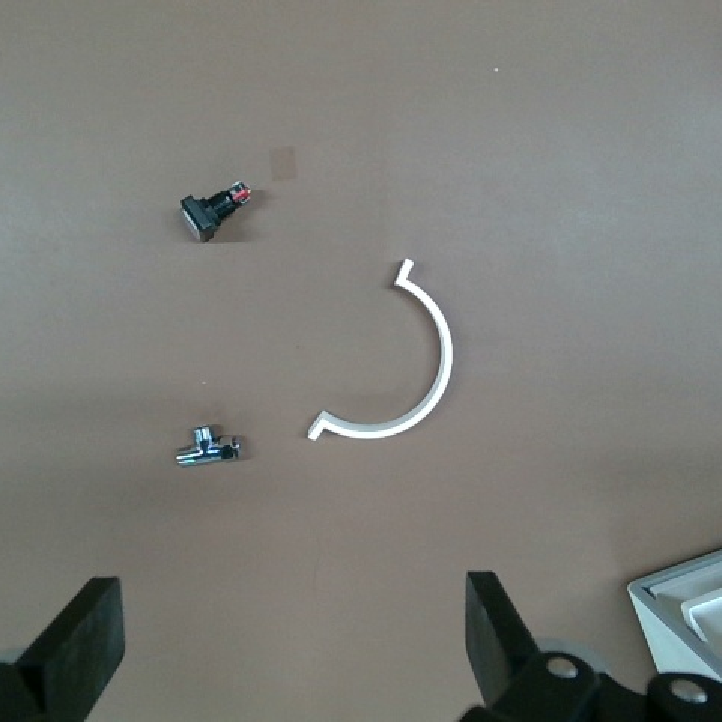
(1) If the robot picked up the black rocker switch at (208, 214), which way would it have to carry it in the image to reach the silver fitting at (205, 447), down or up?
Solution: down
(2) Which sideways direction should the gripper take to stay clear of the black rocker switch at (208, 214)?
Solution: right
(3) Would moving the gripper to the right take it toward the silver fitting at (205, 447)? Return a boolean.
Solution: false
(4) Moving the gripper 0.19 m ahead, are its fingertips left short of the black rocker switch at (208, 214)? Return a boolean.
Solution: true
